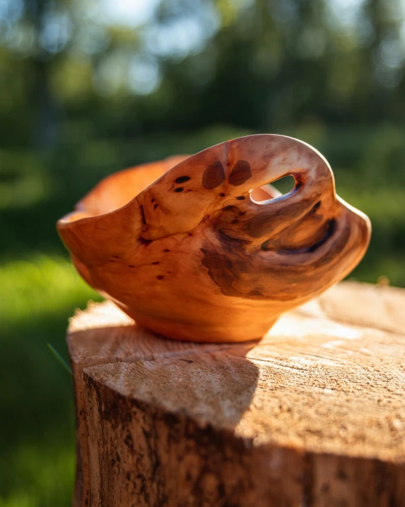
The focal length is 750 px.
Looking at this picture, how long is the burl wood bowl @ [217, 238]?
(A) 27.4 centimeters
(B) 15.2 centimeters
(B) 15.2 centimeters
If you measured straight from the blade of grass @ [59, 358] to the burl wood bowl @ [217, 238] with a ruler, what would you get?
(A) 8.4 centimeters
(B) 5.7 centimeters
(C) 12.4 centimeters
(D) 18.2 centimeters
(C) 12.4 centimeters
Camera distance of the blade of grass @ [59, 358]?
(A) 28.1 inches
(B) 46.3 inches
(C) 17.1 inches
(C) 17.1 inches
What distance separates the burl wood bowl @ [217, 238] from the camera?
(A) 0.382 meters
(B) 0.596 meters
(A) 0.382 meters
